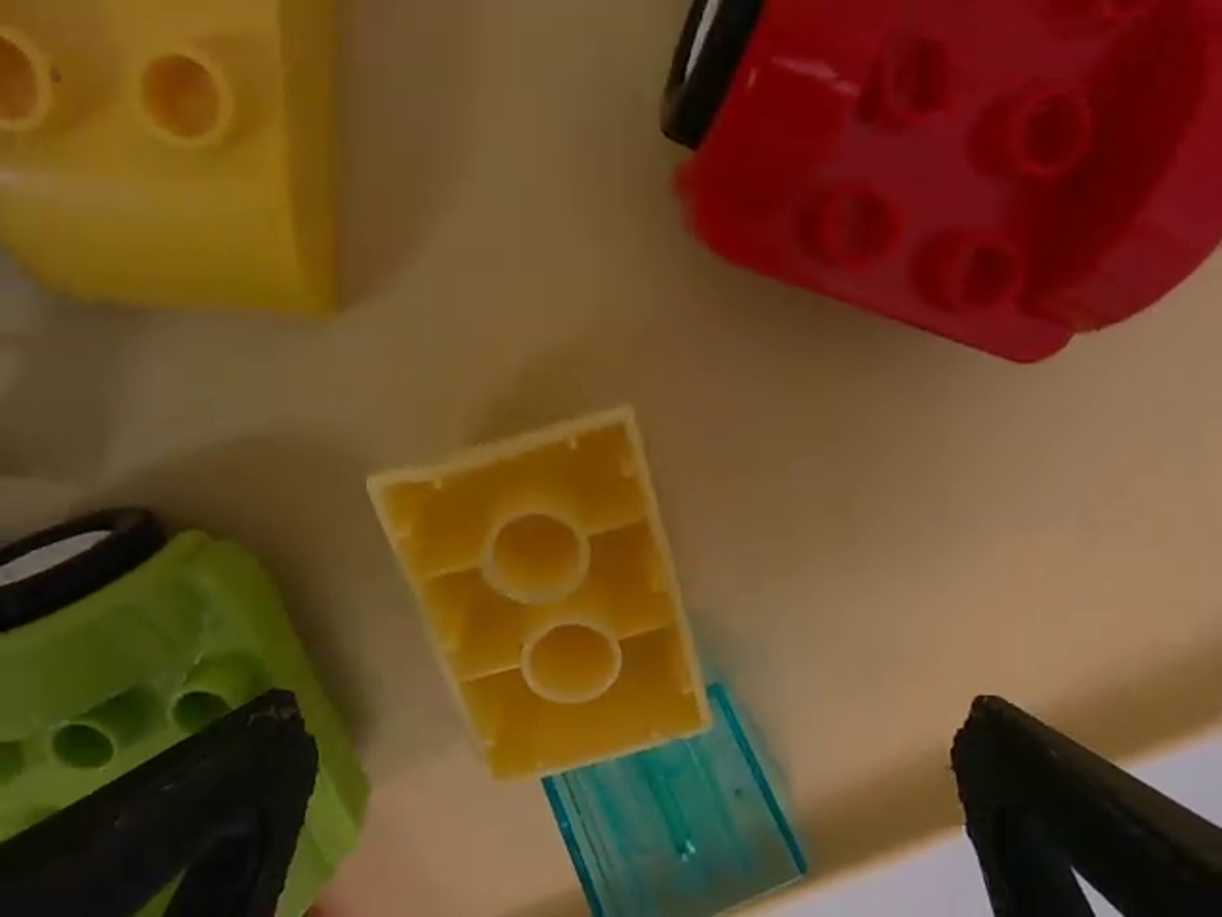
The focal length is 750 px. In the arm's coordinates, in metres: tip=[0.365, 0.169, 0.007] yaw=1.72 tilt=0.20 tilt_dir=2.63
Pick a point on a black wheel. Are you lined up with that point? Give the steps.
Black wheel: at (65, 562)
Going straight down, the gripper lands at: (623, 700)
Error right in the picture ≈ -0.070 m
Error up in the picture ≈ 0.023 m
Picture right, in the arm's axes = (cos(yaw), sin(yaw)) = (cos(1.72), sin(1.72)) = (-0.149, 0.989)
Picture up, in the arm's axes = (-sin(yaw), cos(yaw)) = (-0.989, -0.149)
Move = error right * picture right + error up * picture up = -0.070 * (-0.149, 0.989) + 0.023 * (-0.989, -0.149) = (-0.012, -0.073) m
New position = tip + move = (0.365, 0.169) + (-0.012, -0.073) = (0.353, 0.096) m
Distance to move = sqrt((-0.012)^2 + (-0.073)^2) = 0.074 m
Lined up (within 0.02 m)? 0.074 >= 0.02, so no
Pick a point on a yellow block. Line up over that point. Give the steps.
Yellow block: at (531, 549)
Going straight down, the gripper lands at: (623, 700)
Error right in the picture ≈ -0.012 m
Error up in the picture ≈ 0.022 m
Picture right, in the arm's axes = (cos(yaw), sin(yaw)) = (cos(1.72), sin(1.72)) = (-0.149, 0.989)
Picture up, in the arm's axes = (-sin(yaw), cos(yaw)) = (-0.989, -0.149)
Move = error right * picture right + error up * picture up = -0.012 * (-0.149, 0.989) + 0.022 * (-0.989, -0.149) = (-0.020, -0.015) m
New position = tip + move = (0.365, 0.169) + (-0.020, -0.015) = (0.345, 0.154) m
Distance to move = sqrt((-0.020)^2 + (-0.015)^2) = 0.025 m
Lined up already (within 0.02 m)? 0.025 >= 0.02, so no
